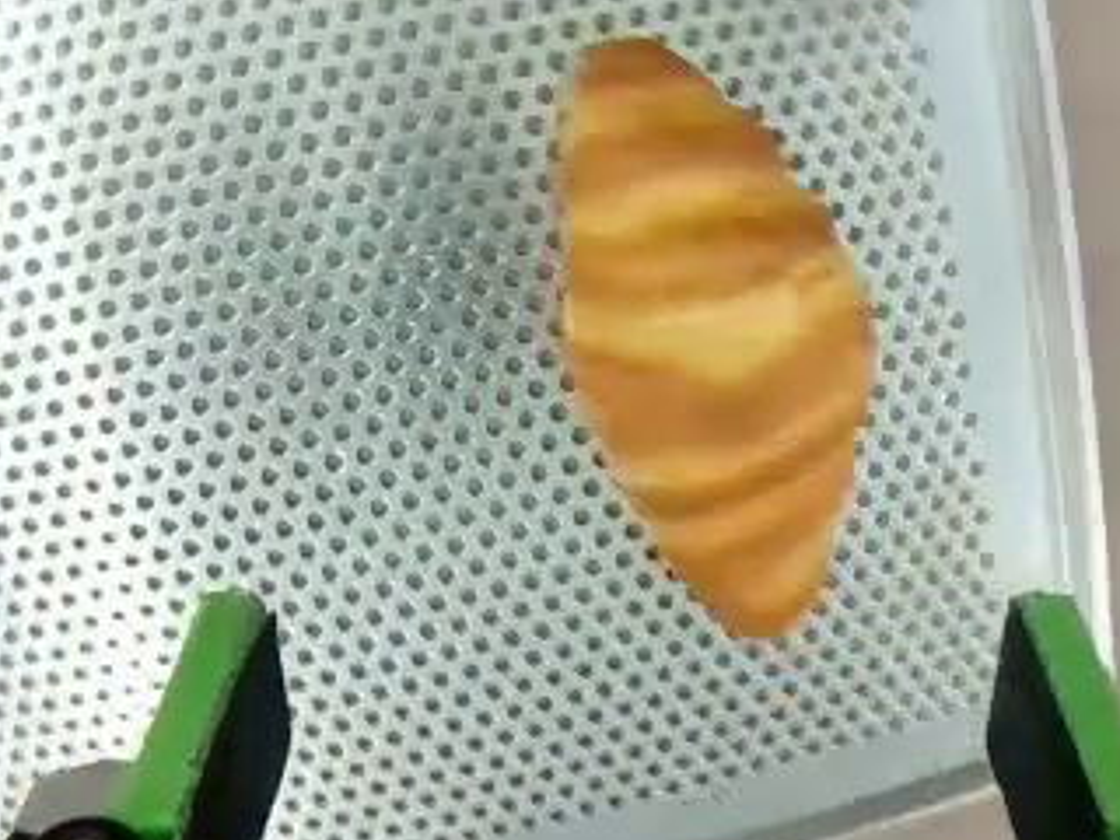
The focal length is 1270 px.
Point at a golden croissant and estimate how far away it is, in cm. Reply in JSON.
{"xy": [715, 327], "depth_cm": 26.0}
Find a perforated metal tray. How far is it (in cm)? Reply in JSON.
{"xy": [36, 176], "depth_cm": 28.0}
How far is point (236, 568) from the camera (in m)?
0.300
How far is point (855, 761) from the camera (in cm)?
33.5
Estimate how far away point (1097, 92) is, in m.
0.319
